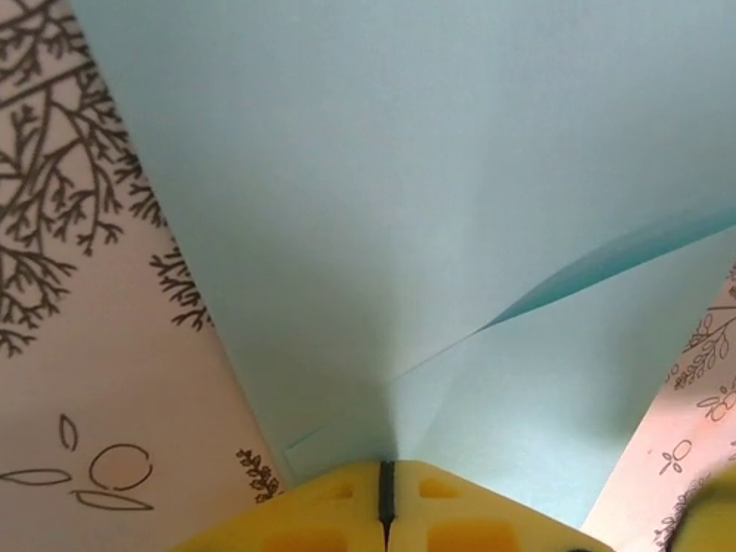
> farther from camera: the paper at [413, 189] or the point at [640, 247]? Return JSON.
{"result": "point at [640, 247]"}
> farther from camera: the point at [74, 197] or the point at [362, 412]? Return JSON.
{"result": "point at [362, 412]"}
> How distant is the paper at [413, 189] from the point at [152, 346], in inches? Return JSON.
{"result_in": 1.5}
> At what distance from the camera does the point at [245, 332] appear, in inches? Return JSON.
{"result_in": 2.9}
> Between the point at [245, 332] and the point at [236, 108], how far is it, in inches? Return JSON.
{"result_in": 1.1}
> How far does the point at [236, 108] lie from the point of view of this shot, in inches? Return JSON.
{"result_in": 2.6}
